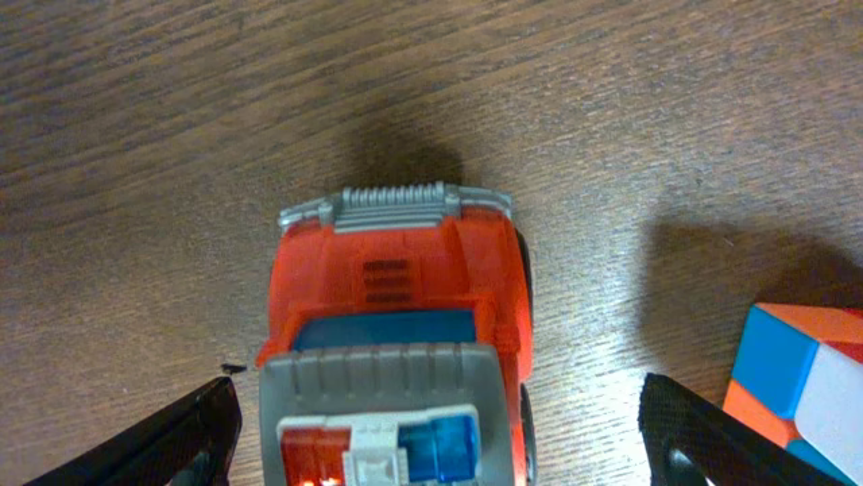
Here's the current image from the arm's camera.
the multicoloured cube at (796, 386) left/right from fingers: 0.093 m right.
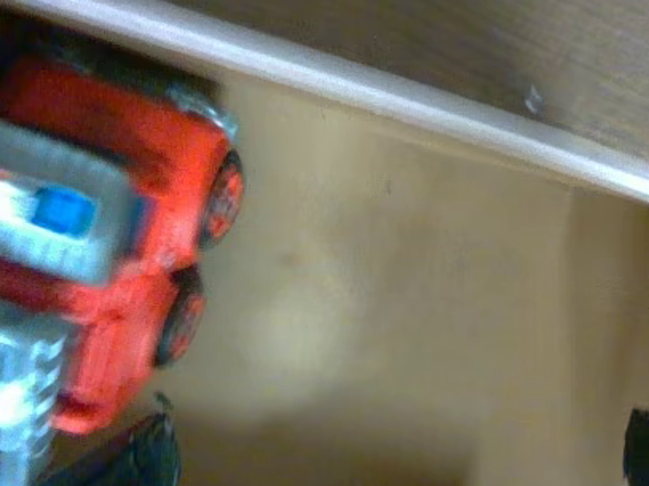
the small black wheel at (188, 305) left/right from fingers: 0.070 m left.
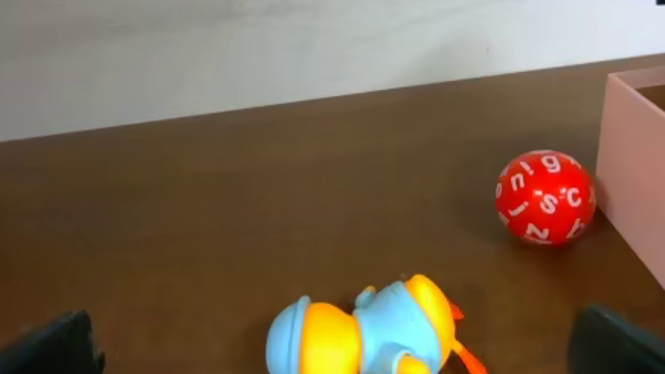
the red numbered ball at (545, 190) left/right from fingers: 0.133 m right.
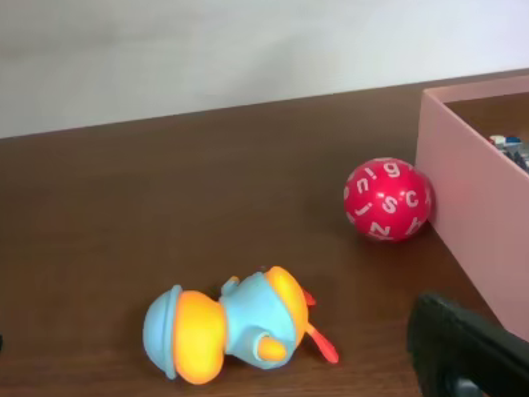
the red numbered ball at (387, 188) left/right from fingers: 0.133 m right.
